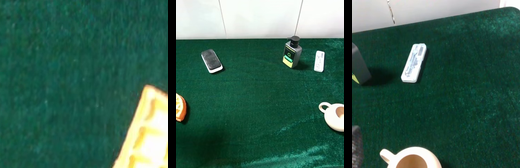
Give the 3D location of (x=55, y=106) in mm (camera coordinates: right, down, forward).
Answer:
(-23, 19, 371)

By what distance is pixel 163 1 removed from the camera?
14.75 inches

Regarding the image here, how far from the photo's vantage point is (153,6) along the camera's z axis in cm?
37.5

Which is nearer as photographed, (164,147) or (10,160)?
(164,147)

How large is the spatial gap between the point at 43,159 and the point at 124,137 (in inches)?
2.70

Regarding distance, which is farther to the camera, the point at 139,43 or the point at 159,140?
the point at 139,43

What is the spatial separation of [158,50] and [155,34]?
1.4 centimetres

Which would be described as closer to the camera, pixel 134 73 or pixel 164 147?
pixel 164 147

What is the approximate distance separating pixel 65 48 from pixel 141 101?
8.1 centimetres

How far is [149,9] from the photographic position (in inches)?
14.76

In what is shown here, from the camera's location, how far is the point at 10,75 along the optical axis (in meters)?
0.378

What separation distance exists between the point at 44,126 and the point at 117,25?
10.3 cm

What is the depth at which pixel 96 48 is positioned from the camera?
0.374 m

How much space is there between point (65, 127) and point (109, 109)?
0.129 ft

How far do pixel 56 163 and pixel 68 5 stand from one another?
132 mm

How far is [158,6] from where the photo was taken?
1.229 ft

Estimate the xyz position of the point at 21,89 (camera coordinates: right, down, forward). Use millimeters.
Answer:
(-51, 4, 376)

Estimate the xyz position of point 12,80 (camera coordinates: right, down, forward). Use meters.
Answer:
(-0.058, -0.003, 0.377)

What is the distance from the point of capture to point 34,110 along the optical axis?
372mm

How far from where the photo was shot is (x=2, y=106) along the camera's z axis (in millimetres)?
375

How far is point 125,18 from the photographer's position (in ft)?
1.233
